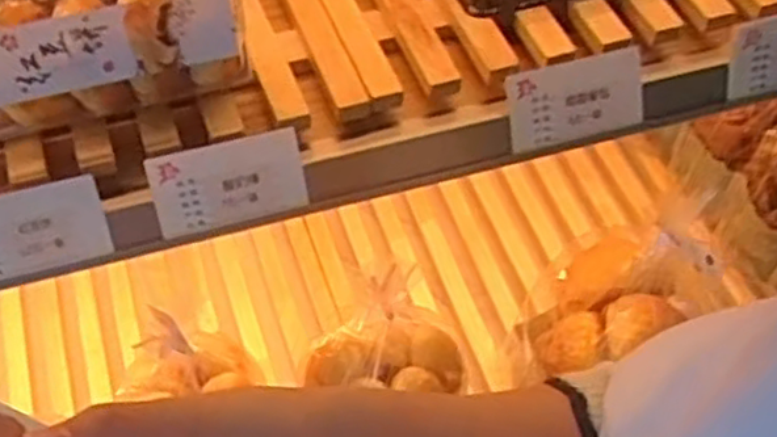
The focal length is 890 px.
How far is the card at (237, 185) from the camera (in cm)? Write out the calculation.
Edge pixels: (152, 202), (303, 166)
Physical size ≈ 9.2 cm
Apparent size = √((303 − 152)² + (202 − 166)²) = 155 px
Depth = focal length × physical size ÷ apparent size = 890 × 9.2 ÷ 155 = 52.8 cm
